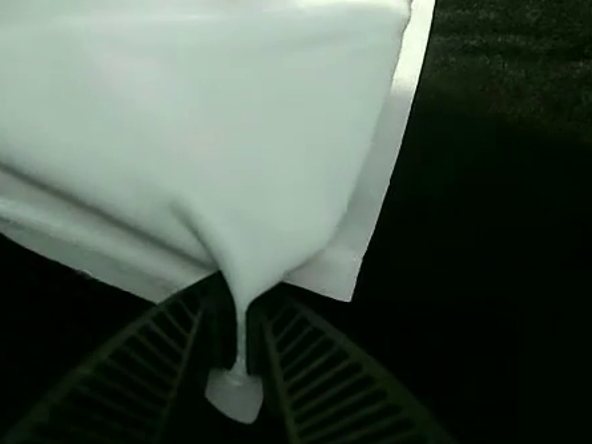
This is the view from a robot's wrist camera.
Q: I want to know how far the spot at (502, 111) is from the camera. (in cm) Leave out the unit.
A: 19.8
Q: From the spot at (535, 128), how far is the spot at (582, 31) in cm? Leave out the unit.
A: 3.3
Q: Which is the more faraway one, the spot at (139, 351) or the spot at (535, 128)?
A: spot at (535, 128)
Q: Does the gap between the lens and the spot at (514, 242) exceed 9 cm? (Y/N)
A: Y
